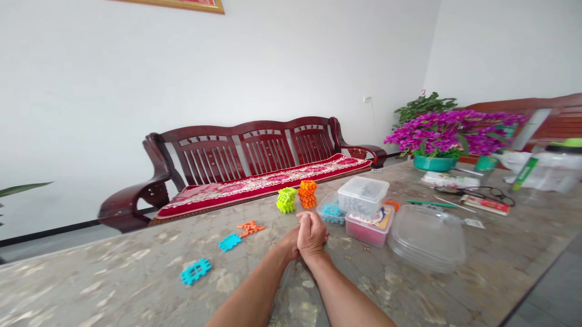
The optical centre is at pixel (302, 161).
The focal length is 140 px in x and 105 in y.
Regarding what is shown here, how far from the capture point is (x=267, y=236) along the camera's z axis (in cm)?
43.5

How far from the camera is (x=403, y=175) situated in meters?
0.76

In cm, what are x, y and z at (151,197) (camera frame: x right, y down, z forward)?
(-95.6, 30.2, 90.9)

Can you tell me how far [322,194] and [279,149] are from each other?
932 millimetres

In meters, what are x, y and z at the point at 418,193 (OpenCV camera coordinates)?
(0.480, 0.175, 0.591)

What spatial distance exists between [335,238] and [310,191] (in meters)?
0.21

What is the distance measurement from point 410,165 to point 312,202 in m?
0.73

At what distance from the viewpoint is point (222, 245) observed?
0.41 meters

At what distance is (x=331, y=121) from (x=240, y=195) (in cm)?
129.5

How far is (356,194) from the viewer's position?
0.35m

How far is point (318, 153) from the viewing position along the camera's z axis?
1569 millimetres

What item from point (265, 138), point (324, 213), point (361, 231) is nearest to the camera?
point (361, 231)

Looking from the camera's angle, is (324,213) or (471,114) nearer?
(324,213)

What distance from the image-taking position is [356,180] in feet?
1.41

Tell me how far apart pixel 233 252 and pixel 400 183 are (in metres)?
0.74

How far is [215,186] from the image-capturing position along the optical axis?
46.83 inches

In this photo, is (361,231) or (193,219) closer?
(361,231)

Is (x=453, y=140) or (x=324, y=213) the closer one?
(x=324, y=213)

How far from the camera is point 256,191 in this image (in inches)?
37.50

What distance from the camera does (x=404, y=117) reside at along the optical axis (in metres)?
1.99

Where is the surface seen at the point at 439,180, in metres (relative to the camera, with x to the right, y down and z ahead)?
(0.618, 0.113, 0.642)

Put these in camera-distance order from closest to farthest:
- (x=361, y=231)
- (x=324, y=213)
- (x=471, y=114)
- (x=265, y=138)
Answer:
(x=361, y=231), (x=324, y=213), (x=471, y=114), (x=265, y=138)

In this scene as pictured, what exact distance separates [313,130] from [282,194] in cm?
121.3
